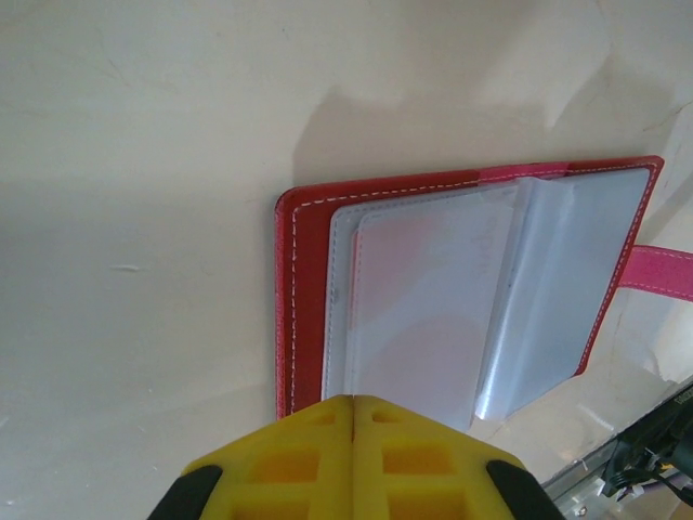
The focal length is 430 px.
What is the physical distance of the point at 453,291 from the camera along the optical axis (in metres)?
0.120

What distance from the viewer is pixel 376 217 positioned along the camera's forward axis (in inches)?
3.79

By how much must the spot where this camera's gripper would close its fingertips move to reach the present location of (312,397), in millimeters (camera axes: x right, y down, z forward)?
(-11, 1, 17)

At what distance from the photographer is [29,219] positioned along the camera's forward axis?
68 mm

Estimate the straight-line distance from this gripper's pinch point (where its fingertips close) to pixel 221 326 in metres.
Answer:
0.036

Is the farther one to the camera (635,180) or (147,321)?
(635,180)

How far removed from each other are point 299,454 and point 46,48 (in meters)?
0.073

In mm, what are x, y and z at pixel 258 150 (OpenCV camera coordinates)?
(-17, -21, 83)

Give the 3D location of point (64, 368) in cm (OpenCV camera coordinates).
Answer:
(-5.4, 2.1, 8.1)

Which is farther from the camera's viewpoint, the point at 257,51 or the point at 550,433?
the point at 550,433

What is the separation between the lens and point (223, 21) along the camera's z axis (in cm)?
7.1

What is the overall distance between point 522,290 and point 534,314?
0.049ft

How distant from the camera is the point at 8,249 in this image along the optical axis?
2.69 inches

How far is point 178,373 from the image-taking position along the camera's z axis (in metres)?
0.094

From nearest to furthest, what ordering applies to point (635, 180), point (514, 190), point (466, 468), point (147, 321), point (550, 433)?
1. point (466, 468)
2. point (147, 321)
3. point (514, 190)
4. point (635, 180)
5. point (550, 433)

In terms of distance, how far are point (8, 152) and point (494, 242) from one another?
11.0 cm

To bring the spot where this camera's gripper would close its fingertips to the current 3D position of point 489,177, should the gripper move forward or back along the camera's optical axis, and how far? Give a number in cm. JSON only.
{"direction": "forward", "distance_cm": 2.4}

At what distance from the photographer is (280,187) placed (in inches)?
3.51

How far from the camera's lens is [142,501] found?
0.339 feet

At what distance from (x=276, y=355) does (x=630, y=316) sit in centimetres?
20.9

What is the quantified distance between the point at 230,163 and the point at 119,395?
5.4cm

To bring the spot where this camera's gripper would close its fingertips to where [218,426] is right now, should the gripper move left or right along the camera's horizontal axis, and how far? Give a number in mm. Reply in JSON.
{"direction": "left", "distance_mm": 34}

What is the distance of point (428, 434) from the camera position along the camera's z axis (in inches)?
2.85

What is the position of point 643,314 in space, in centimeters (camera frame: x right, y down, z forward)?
(16.6, 3.1, 23.6)

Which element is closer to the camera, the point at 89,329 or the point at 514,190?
the point at 89,329

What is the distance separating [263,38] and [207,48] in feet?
0.034

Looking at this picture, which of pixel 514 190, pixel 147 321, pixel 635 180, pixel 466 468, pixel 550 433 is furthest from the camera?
pixel 550 433
